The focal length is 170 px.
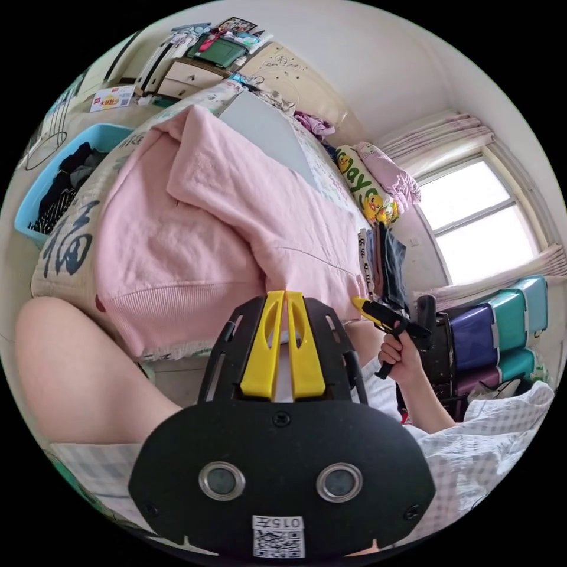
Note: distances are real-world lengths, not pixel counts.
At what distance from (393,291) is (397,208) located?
109.7 centimetres

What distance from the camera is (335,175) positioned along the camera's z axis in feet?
3.597

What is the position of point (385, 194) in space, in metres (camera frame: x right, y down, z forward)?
(0.841, -0.789, 1.119)

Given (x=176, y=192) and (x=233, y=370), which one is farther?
(x=176, y=192)

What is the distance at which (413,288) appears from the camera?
1.367 m

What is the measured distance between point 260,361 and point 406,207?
6.150 feet

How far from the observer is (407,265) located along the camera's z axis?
144.9 cm

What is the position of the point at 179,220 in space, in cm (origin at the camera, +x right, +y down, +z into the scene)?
(-12.1, -7.7, 15.6)

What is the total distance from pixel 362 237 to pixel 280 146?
56.4 cm

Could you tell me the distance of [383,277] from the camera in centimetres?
66.2

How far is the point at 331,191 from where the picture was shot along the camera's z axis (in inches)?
29.51

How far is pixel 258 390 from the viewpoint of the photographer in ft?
0.200

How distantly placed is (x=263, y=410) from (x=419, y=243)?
199.9cm

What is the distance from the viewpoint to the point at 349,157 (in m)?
1.298

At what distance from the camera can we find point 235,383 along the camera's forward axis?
63mm

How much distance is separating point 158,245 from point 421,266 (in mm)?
1937

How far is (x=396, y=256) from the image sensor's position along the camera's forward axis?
0.765m

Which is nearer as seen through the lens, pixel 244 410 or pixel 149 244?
pixel 244 410

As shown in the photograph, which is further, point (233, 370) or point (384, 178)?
point (384, 178)

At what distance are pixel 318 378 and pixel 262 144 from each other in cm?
60.4

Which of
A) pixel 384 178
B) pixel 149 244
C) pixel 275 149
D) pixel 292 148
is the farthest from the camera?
pixel 384 178

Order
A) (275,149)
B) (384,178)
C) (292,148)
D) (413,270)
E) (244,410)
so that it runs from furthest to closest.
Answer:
(413,270) → (384,178) → (292,148) → (275,149) → (244,410)

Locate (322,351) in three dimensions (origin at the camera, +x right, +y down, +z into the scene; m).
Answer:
(0.018, 0.031, 0.077)
